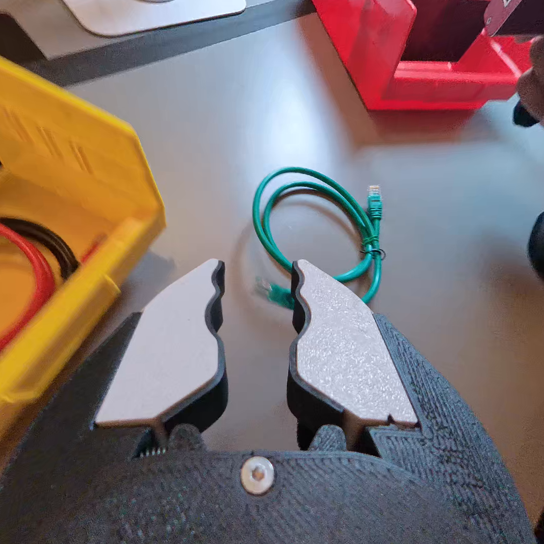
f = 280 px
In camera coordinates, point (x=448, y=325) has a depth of 27.0 cm.
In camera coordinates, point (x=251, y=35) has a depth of 39.0 cm.
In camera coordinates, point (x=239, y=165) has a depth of 29.4 cm.
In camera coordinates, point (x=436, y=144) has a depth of 38.0 cm.
